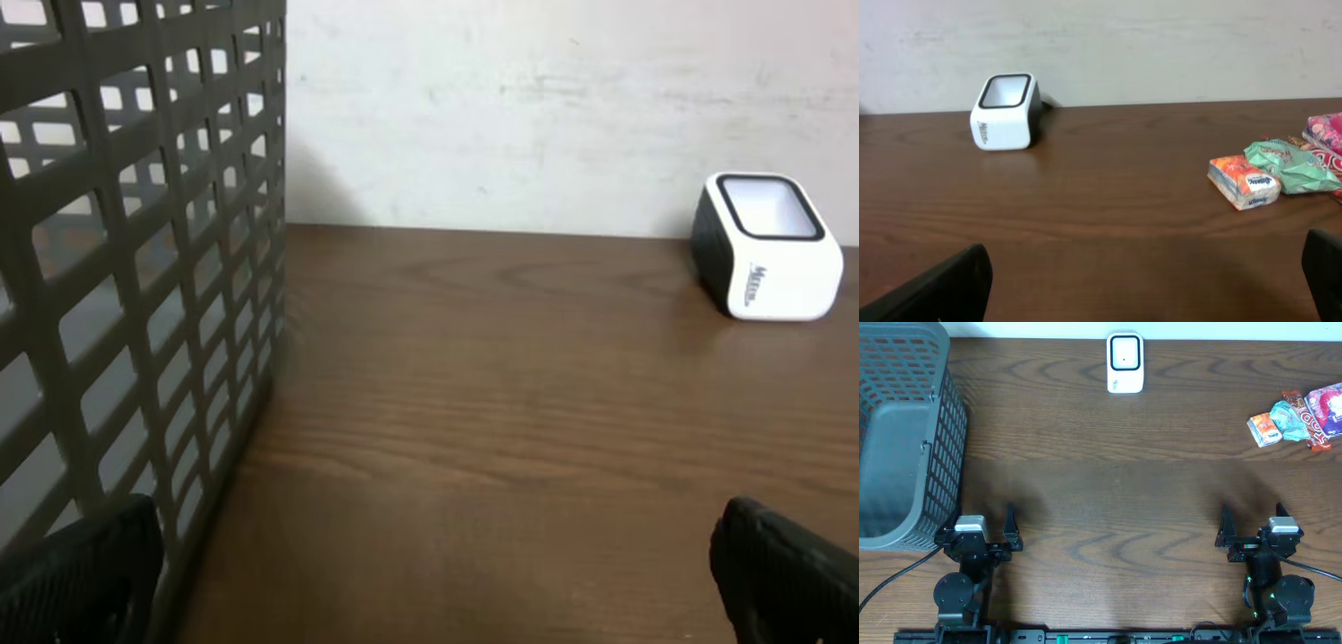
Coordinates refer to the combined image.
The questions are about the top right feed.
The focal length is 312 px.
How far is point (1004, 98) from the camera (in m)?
0.48
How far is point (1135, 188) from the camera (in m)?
0.39
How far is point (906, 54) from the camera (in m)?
0.57
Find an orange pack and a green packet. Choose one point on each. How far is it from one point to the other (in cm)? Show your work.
Orange pack: at (1244, 181), depth ≈ 34.1 cm
Green packet: at (1289, 166), depth ≈ 35.0 cm
Offset across the image ≈ 5.7 cm
Depth offset = 35.0 - 34.1 = 0.9 cm
Distance = √(offset across the image² + depth offset²) = √(5.7² + 0.9²) = 5.8 cm
